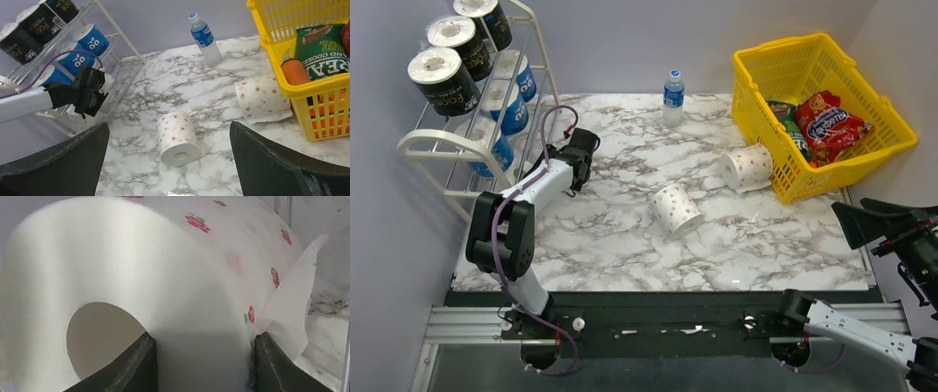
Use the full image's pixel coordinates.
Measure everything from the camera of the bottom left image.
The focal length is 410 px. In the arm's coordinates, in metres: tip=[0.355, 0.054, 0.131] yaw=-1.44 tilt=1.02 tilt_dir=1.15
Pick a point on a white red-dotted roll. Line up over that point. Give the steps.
White red-dotted roll: at (147, 274)
Where the gripper would land: (205, 341)
Offset right in the image ≈ -0.003 m
Offset up in the image ≈ 0.029 m
Image right, in the arm's axes = (cos(yaw), sin(yaw)) = (cos(-1.44), sin(-1.44)) = (0.130, -0.991)
Image up, in the arm's axes = (-sin(yaw), cos(yaw)) = (0.991, 0.130)
Move = offset right * image right + offset up * image up = -0.003 * (0.130, -0.991) + 0.029 * (0.991, 0.130) = (0.028, 0.007) m
Target = tip + move = (0.355, 0.054) + (0.028, 0.007) = (0.383, 0.061) m
Distance to move = sqrt(0.028^2 + 0.007^2) = 0.029 m
Already lined up (within 0.02 m)? 0.029 >= 0.02, so no
